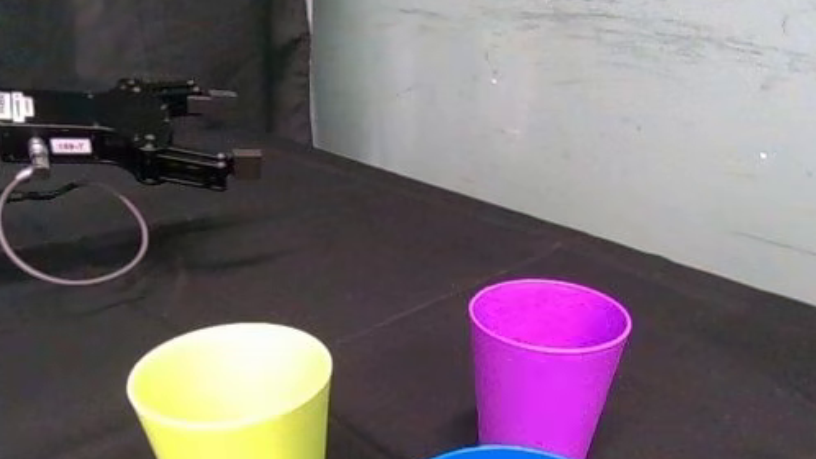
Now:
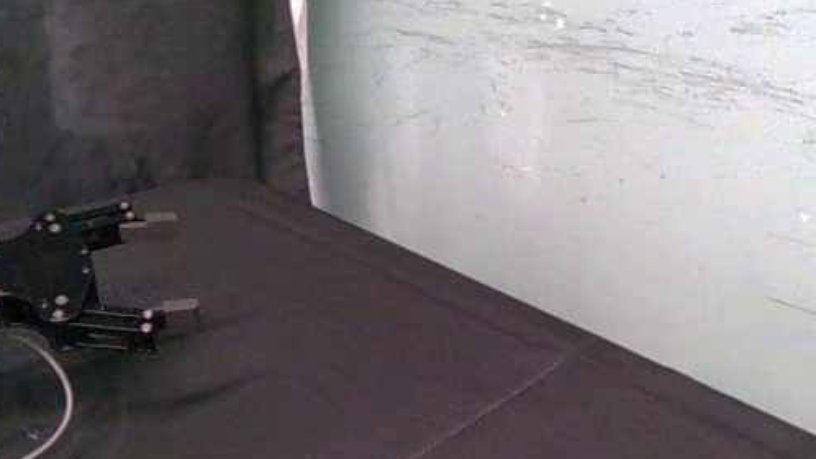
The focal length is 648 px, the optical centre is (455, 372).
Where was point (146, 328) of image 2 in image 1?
[220, 165]
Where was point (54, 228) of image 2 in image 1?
[136, 90]
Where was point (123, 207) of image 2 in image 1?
[190, 83]
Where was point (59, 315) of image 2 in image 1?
[149, 147]
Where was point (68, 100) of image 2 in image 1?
[100, 43]
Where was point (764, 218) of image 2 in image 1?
[728, 159]
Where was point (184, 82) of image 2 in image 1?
[206, 37]
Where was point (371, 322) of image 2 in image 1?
[389, 221]
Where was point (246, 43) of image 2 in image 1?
[263, 5]
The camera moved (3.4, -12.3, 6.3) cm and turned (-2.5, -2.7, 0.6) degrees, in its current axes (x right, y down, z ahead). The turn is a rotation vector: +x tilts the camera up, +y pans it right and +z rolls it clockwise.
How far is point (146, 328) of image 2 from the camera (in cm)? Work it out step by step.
Same point in image 1: (220, 165)
Lens distortion: small
With the camera's turn undone = (220, 165) rotated by (2.5, 2.7, -0.6) degrees = (249, 139)
Parallax in y = 139 - 328 = -189 px
Pixels from centre = 139 - 372 = -233 px
Depth = (focal length * move down - pixels from centre * move ahead) / parallax = (648 * (-12.3) - (-233) * 6.3) / (-189) = (-7970.4 - (-1467.9)) / (-189) = -6502.5 / (-189) = 34.4 cm
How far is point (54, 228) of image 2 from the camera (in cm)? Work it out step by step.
Same point in image 1: (136, 90)
Lens distortion: small
With the camera's turn undone = (136, 90) rotated by (2.5, 2.7, -0.6) degrees = (164, 66)
Parallax in y = 66 - 228 = -162 px
Pixels from centre = 66 - 372 = -306 px
Depth = (focal length * move down - pixels from centre * move ahead) / parallax = (648 * (-12.3) - (-306) * 6.3) / (-162) = (-7970.4 - (-1927.8)) / (-162) = -6042.6 / (-162) = 37.3 cm
